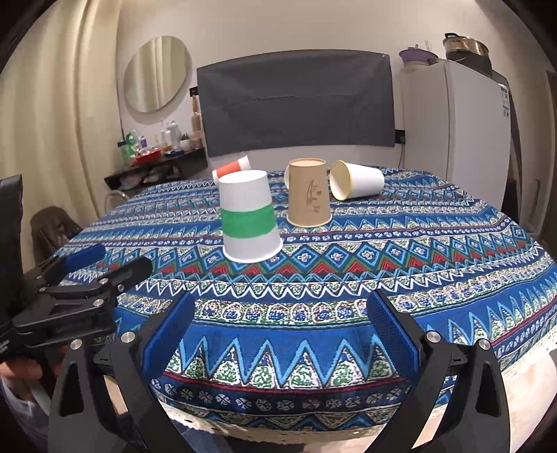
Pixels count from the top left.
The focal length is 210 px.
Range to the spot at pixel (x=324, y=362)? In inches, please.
4.6 inches
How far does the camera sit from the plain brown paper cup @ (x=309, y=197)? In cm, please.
28.4 centimeters
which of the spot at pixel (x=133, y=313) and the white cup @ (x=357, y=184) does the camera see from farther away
The white cup @ (x=357, y=184)
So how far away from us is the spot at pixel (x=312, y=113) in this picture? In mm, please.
1077 millimeters
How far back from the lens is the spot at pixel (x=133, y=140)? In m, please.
1.173 meters
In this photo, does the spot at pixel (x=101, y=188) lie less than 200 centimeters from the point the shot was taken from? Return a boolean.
True
